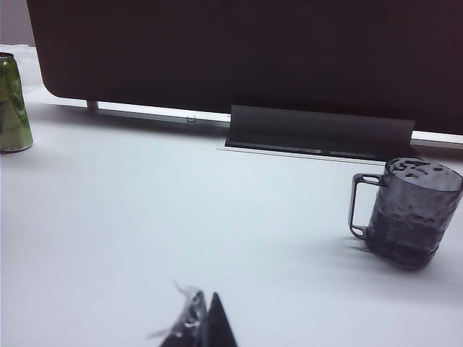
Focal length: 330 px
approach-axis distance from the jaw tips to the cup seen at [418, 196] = 20.6 centimeters
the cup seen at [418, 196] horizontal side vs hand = Right
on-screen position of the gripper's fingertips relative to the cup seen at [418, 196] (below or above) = Below
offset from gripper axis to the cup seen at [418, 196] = Right: 18.2 centimeters / down: 9.5 centimeters
